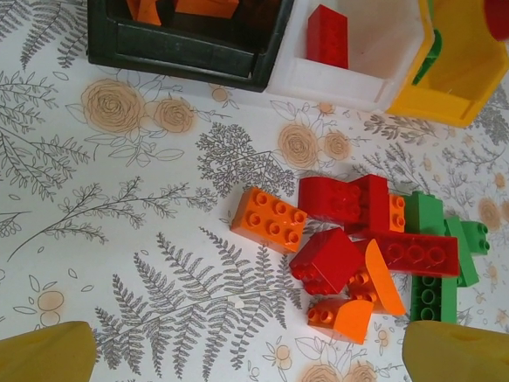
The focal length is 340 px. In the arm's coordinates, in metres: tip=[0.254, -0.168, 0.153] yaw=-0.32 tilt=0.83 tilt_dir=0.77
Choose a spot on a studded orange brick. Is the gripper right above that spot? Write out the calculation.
Studded orange brick: pixel (266, 220)
Going straight down, the gripper lands at: (161, 316)
Gap right in the image ≈ 0.065 m
Gap up in the image ≈ 0.064 m
Image right, in the arm's axes = (cos(yaw), sin(yaw)) = (cos(-0.32), sin(-0.32)) = (0.949, -0.315)
Image up, in the arm's axes = (-sin(yaw), cos(yaw)) = (0.315, 0.949)
Move = gap right × image right + gap up × image up = 0.065 × (0.949, -0.315) + 0.064 × (0.315, 0.949) = (0.082, 0.040) m
Target = tip + move = (0.254, -0.168) + (0.082, 0.040) = (0.336, -0.128) m
Distance to move = √(0.082² + 0.040²) = 0.091 m
Lined up (within 0.02 m)? 0.091 ≥ 0.02, so no
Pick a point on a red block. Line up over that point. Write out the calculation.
Red block: pixel (326, 31)
Going straight down, the gripper lands at: (161, 316)
Gap right in the image ≈ 0.124 m
Gap up in the image ≈ 0.237 m
Image right, in the arm's axes = (cos(yaw), sin(yaw)) = (cos(-0.32), sin(-0.32)) = (0.949, -0.315)
Image up, in the arm's axes = (-sin(yaw), cos(yaw)) = (0.315, 0.949)
Move = gap right × image right + gap up × image up = 0.124 × (0.949, -0.315) + 0.237 × (0.315, 0.949) = (0.192, 0.186) m
Target = tip + move = (0.254, -0.168) + (0.192, 0.186) = (0.446, 0.018) m
Distance to move = √(0.192² + 0.186²) = 0.267 m
Lined up already (within 0.02 m)? 0.267 ≥ 0.02, so no
